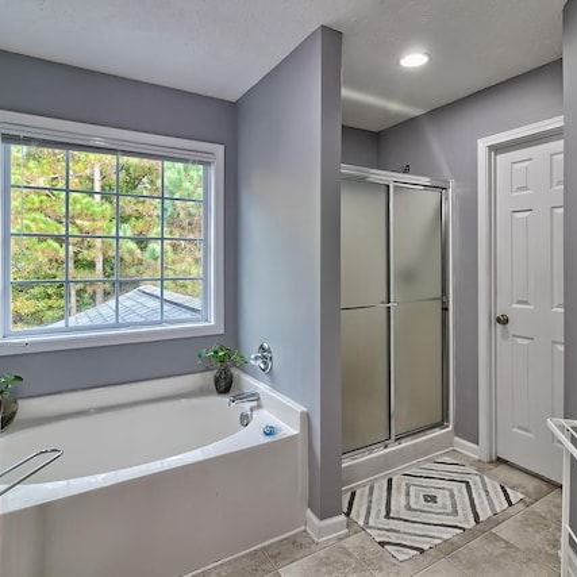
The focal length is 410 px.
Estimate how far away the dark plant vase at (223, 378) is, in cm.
261.1
